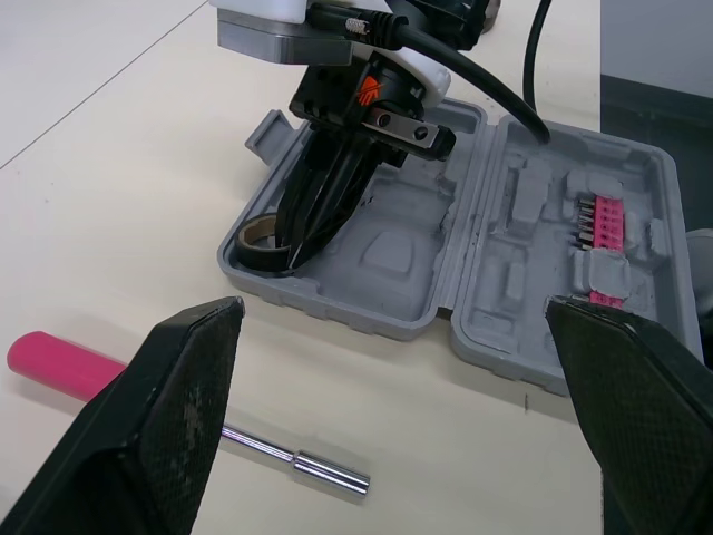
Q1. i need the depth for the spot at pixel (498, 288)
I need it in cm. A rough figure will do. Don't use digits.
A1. Twenty-four centimetres.

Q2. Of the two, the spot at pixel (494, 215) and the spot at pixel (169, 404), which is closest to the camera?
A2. The spot at pixel (169, 404).

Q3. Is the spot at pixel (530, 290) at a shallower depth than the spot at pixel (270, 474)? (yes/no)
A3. No.

